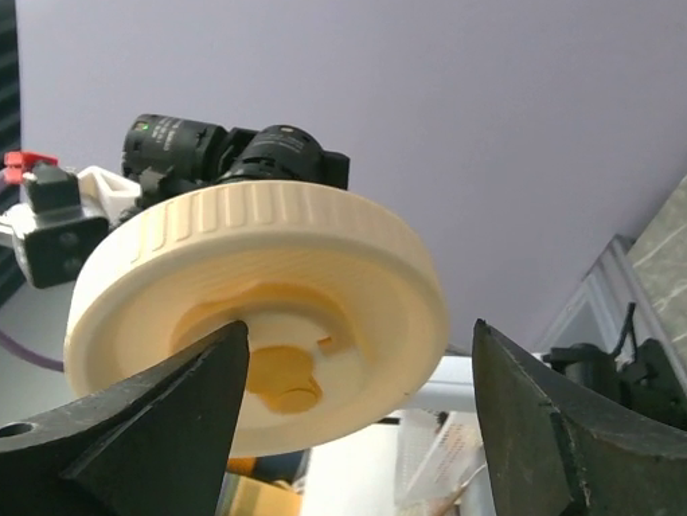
range the spot at (262, 42) to the spot at (62, 476) (inches): 26.5
depth order the spot at (262, 42) vs the spot at (62, 476) - farther: spot at (262, 42)
the spot at (503, 260) rearward offset from the spot at (249, 324) (inches): 25.5
the spot at (182, 418) camera depth (inches): 4.0
the spot at (155, 199) range from camera (inches): 10.1
the spot at (522, 126) distance from lens (inches): 26.5
real distance the spot at (182, 418) to the spot at (503, 260) (inches): 29.5
distance between the spot at (249, 324) and the spot at (522, 126) (inches): 24.2
